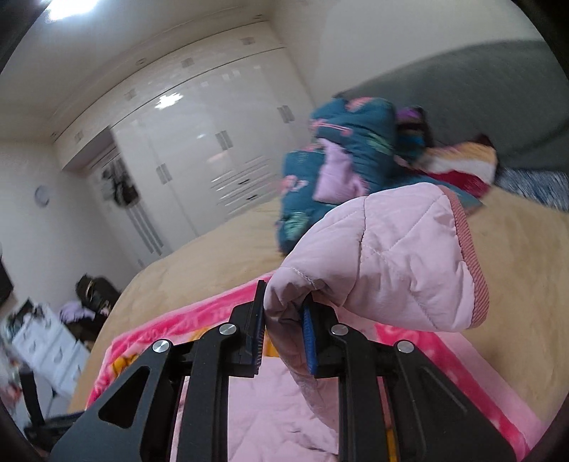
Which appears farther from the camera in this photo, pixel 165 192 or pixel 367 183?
pixel 165 192

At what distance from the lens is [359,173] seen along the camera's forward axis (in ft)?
2.524

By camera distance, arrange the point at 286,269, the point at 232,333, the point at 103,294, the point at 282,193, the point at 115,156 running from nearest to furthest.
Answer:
the point at 232,333 < the point at 286,269 < the point at 282,193 < the point at 103,294 < the point at 115,156

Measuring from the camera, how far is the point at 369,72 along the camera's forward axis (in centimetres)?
129.2

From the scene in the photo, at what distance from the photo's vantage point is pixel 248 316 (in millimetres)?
87

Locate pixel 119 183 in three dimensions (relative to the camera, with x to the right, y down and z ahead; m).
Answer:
(-2.400, -0.736, 2.487)

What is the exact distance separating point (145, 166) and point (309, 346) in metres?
2.713

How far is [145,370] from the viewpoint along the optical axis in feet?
0.166

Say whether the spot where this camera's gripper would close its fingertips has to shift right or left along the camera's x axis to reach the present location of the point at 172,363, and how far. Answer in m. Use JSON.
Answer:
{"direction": "left", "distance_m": 0.039}

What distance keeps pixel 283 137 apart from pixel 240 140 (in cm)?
51.1

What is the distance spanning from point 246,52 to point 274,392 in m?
3.037

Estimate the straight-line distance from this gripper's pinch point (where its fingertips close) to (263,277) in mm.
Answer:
593

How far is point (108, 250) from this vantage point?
240.8 centimetres

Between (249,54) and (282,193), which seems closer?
(282,193)

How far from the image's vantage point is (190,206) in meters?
2.389

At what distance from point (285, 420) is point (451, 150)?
3.814 feet

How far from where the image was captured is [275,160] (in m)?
2.497

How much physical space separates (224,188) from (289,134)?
1.006 m

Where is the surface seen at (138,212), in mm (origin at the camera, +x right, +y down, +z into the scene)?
(-2160, -313, 2740)

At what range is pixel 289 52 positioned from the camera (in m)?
2.076

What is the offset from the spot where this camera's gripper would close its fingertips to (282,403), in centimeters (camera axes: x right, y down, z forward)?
(-0.1, 23.2, 13.9)

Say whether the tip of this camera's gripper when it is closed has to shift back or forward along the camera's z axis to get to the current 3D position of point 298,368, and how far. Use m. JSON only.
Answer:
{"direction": "back", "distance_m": 0.024}

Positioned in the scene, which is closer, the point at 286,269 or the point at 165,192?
the point at 286,269

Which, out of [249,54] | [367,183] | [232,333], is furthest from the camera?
[249,54]

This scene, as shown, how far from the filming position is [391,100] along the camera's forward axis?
1065mm

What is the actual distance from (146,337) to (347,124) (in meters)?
1.083

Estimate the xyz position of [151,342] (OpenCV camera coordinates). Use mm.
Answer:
(-450, 374, 578)
